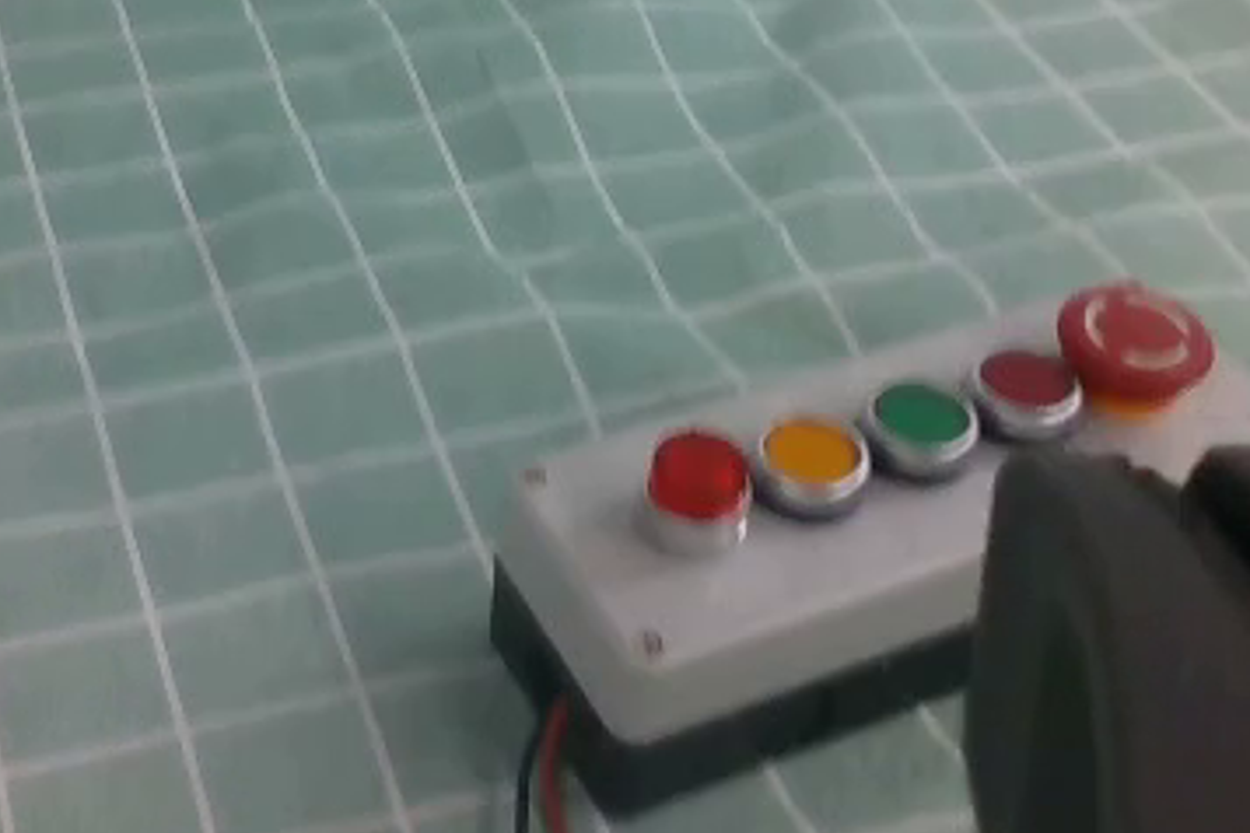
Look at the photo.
- I'd like to know the width of the button at pixel (810, 456). Use inches.
- approximately 1.0 inches
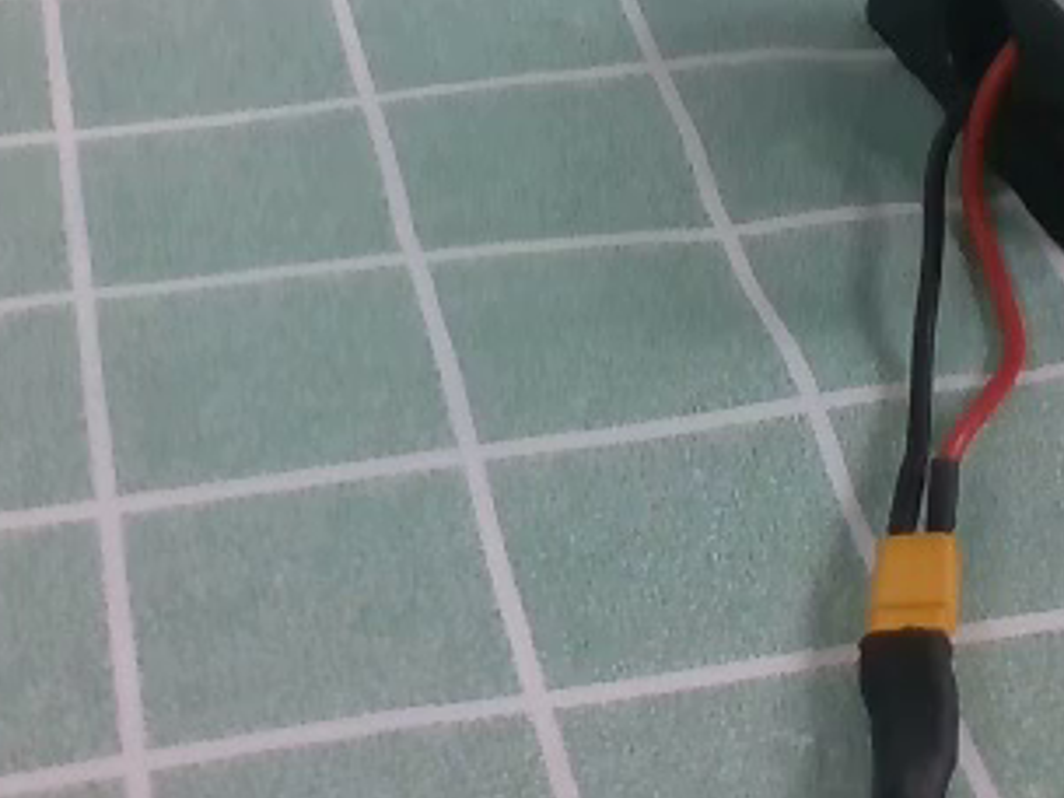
- I'd like to know the width of the yellow connector. Use inches.
- approximately 0.4 inches
